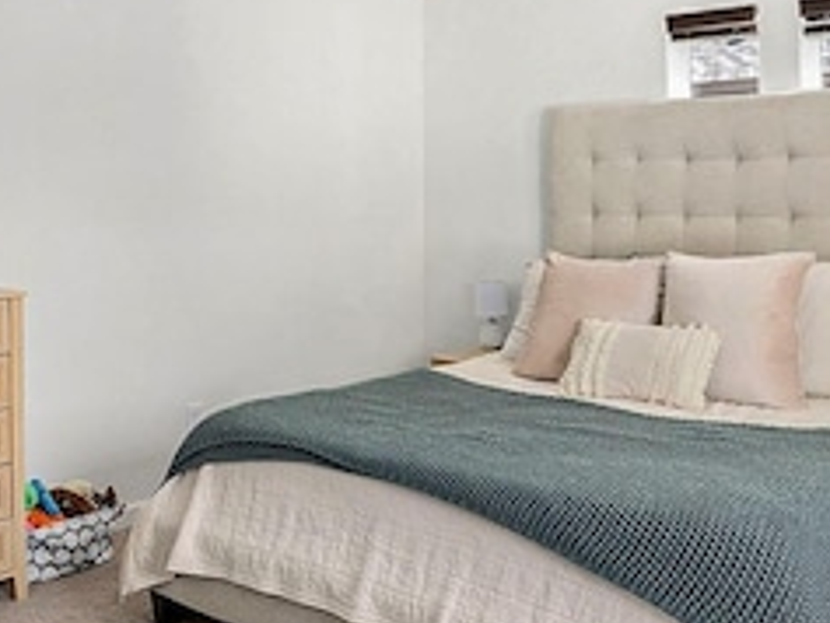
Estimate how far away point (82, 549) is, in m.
3.832
